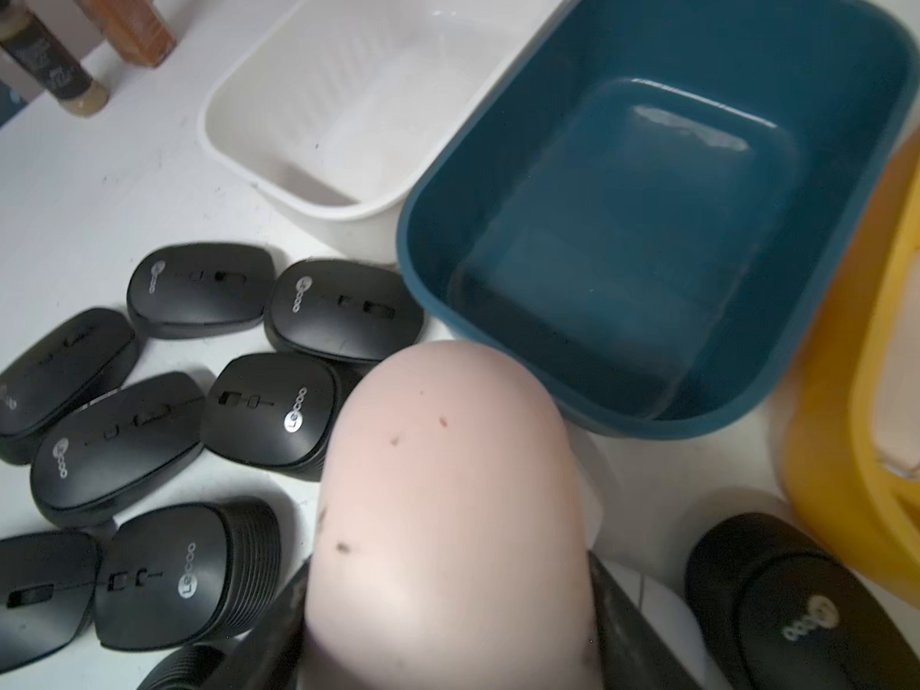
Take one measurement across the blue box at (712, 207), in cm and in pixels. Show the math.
Real size ~ 16.6 cm
Opposite edges: (488, 92), (835, 270)
Apparent size = sqrt((835 - 488)**2 + (270 - 92)**2) = 390 px
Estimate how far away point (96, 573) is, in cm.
20.0
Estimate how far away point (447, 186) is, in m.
0.20
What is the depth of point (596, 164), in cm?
25.5
